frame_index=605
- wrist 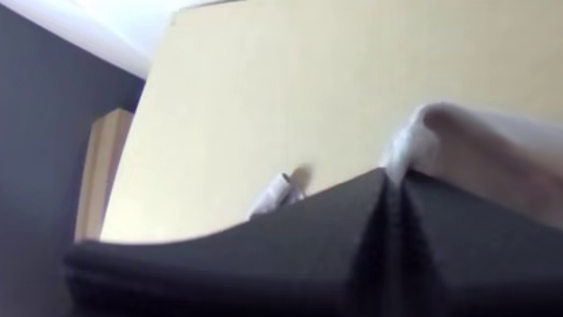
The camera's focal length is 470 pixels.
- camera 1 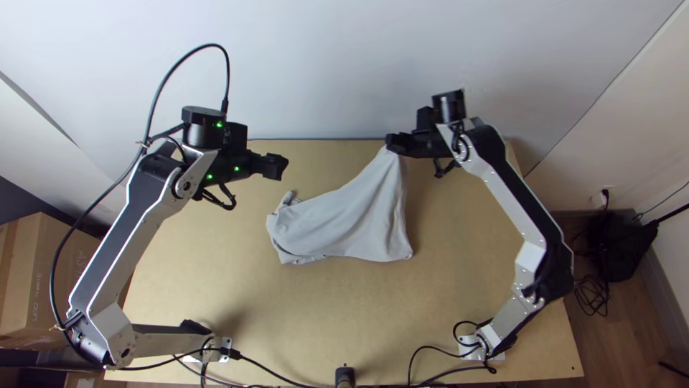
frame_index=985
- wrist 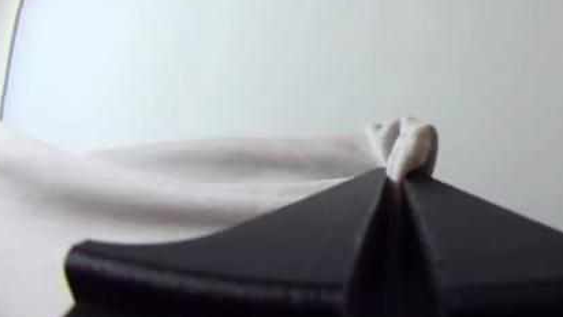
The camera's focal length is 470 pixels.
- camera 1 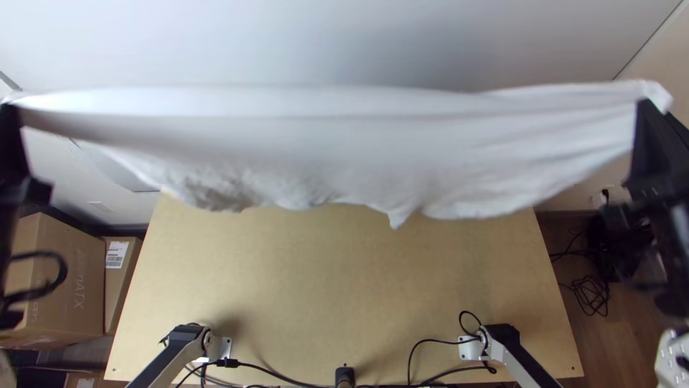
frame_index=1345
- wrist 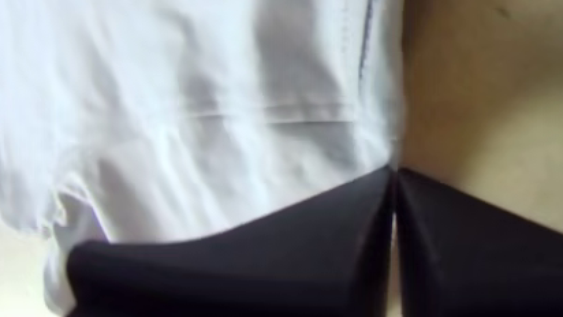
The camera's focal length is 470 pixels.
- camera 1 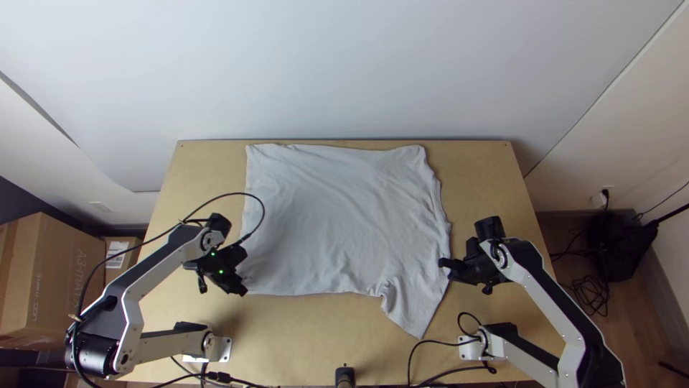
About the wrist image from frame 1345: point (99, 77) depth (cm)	19.2
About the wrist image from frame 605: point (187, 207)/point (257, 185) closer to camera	point (257, 185)
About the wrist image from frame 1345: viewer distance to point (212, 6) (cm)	15.0
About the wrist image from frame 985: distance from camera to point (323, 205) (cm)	7.8
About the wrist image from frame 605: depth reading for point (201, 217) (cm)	58.7
